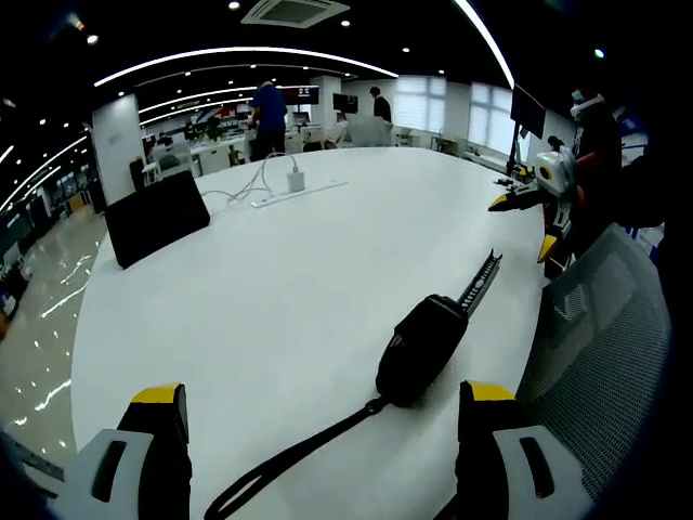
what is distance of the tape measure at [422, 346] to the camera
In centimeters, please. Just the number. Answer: 14.5
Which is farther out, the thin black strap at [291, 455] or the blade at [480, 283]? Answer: blade
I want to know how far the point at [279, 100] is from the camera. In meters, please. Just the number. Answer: 2.189
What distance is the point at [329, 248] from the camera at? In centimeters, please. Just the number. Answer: 36.8
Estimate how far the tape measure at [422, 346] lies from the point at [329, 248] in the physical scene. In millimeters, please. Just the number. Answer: 250
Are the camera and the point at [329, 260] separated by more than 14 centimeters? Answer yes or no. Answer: Yes
